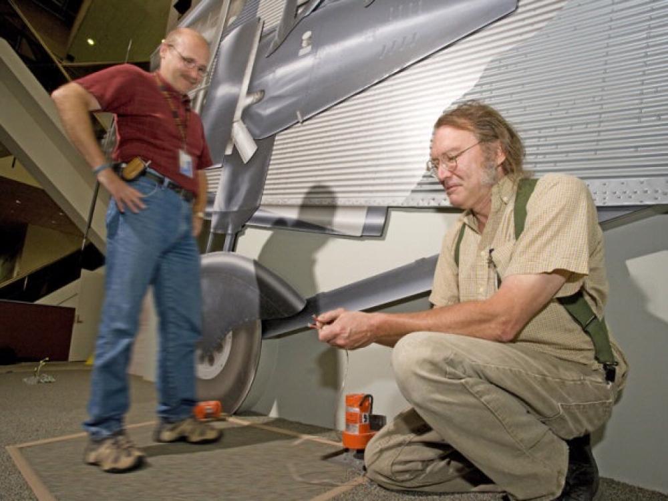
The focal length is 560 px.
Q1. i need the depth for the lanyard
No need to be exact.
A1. 223cm.

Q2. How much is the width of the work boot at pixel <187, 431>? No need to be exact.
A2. 9cm.

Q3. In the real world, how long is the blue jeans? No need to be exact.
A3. 90cm.

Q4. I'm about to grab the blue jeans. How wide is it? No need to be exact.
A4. 35cm.

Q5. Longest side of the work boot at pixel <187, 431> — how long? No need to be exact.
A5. 26cm.

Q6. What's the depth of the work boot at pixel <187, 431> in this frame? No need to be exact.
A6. 217cm.

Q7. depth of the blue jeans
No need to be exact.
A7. 196cm.

